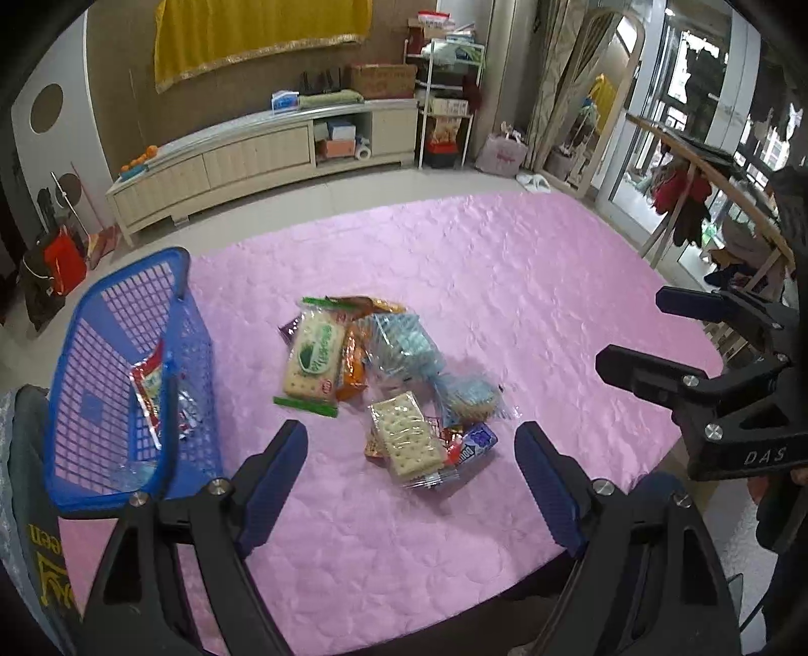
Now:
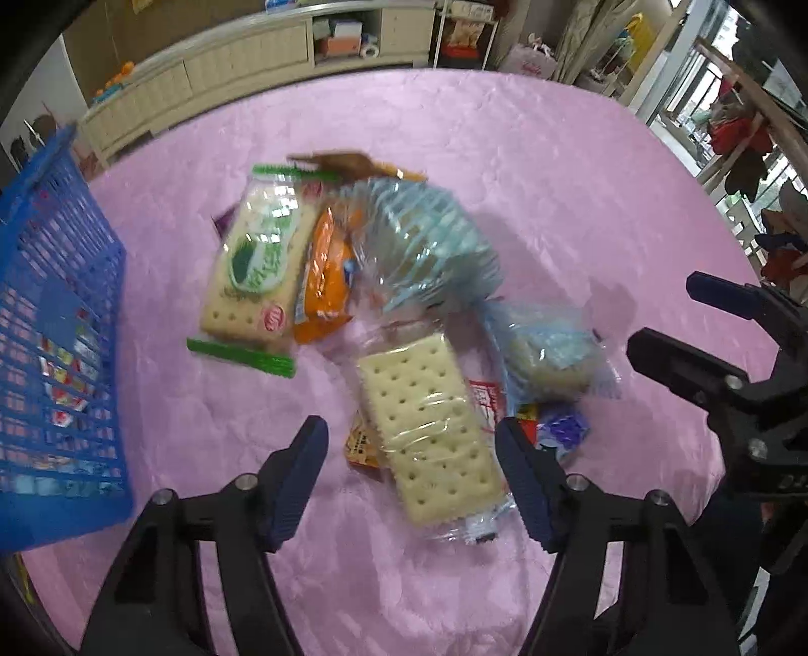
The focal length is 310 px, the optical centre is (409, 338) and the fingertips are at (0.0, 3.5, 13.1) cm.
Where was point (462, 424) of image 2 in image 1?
[421, 431]
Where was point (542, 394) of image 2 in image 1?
[463, 419]
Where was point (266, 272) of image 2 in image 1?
[320, 363]
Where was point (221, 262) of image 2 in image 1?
[293, 356]
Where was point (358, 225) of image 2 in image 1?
[368, 339]
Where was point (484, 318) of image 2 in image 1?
[434, 383]
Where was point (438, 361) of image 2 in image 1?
[408, 404]
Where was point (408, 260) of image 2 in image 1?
[393, 357]
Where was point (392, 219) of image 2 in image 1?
[385, 336]
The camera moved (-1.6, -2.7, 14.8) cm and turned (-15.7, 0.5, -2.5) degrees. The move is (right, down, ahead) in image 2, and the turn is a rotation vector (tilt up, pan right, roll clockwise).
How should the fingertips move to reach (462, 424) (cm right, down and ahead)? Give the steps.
Same point in image 1: (421, 431)
Lens distortion: small
Corrected for the turn = (421, 431) rotated by (15.7, -0.5, 2.5) degrees = (416, 344)
Parallax in y = 344 - 424 = -80 px
Pixels from centre = 344 - 338 = 6 px
Depth = (focal length * move down - pixels from centre * move ahead) / parallax = (310 * (-2.7) - 6 * 14.8) / (-80) = (-837 - 88.8) / (-80) = -925.8 / (-80) = 11.6 cm
Right of the camera = (x - centre x) * depth / focal length = (462 - 409) * 11.6 / 310 = 2.0 cm
Down from the camera = (y - centre y) * depth / focal length = (424 - 338) * 11.6 / 310 = 3.2 cm
From the fingertips = (right, down, depth) - fingertips = (2.0, 3.2, 11.6) - (0.0, 3.5, 13.1) = (2.0, -0.3, -1.5) cm
If I closed now, would that point be between the fingertips? maybe
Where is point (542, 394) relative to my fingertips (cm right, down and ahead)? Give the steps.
Same point in image 1: (463, 419)
Lens distortion: too large to triangulate
Depth: about 12.8 cm
Right of the camera: about 5.9 cm
Down from the camera: about 2.5 cm
From the fingertips = (right, down, depth) - fingertips = (5.9, 2.5, 12.8) - (0.0, 3.5, 13.1) = (5.9, -1.0, -0.3) cm
If I closed now, would that point be between the fingertips? no
